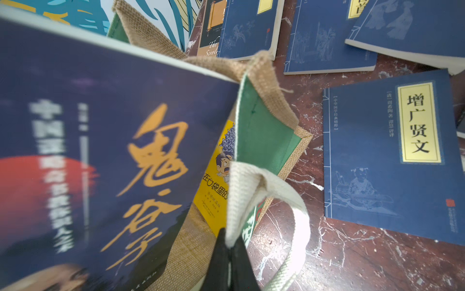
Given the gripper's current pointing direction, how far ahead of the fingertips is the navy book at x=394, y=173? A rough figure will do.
11 cm
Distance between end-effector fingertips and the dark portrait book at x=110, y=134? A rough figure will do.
8 cm
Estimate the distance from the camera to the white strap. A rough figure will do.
8 cm
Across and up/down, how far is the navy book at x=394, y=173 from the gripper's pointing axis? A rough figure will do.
right: 21 cm, then down: 4 cm
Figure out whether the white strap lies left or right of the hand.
right
